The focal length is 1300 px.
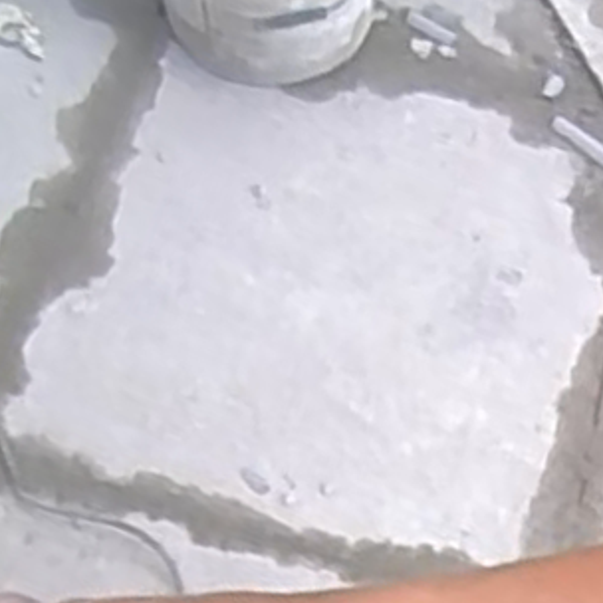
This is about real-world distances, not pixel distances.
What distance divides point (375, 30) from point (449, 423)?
0.49 metres

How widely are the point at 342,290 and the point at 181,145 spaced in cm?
24.5

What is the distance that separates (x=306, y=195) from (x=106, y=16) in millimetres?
320

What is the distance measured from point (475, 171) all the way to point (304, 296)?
250 millimetres

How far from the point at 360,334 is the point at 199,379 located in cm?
16.8

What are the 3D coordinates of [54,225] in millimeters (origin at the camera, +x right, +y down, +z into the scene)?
(-255, -80, 1365)

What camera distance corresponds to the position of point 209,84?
4.766 ft

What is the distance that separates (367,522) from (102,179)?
46.0 cm

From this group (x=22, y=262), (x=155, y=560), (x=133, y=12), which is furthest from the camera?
(x=133, y=12)

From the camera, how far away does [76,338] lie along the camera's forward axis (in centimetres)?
131.2

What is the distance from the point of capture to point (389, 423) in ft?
4.26

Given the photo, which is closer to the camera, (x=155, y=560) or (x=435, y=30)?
(x=155, y=560)

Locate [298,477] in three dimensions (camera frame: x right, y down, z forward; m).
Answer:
(-0.002, 0.166, 1.266)

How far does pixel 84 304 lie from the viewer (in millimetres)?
1330

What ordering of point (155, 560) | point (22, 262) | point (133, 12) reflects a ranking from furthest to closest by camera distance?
1. point (133, 12)
2. point (22, 262)
3. point (155, 560)

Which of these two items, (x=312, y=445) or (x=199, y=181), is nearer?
(x=312, y=445)

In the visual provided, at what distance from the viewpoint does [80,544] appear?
4.021ft

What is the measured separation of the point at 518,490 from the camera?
1.28 metres

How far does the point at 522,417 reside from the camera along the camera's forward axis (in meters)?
1.31

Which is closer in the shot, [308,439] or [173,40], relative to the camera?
[308,439]

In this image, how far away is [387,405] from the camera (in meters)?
1.30

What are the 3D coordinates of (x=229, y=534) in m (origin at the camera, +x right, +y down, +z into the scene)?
(-0.066, 0.214, 1.239)

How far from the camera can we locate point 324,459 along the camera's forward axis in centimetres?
127.6
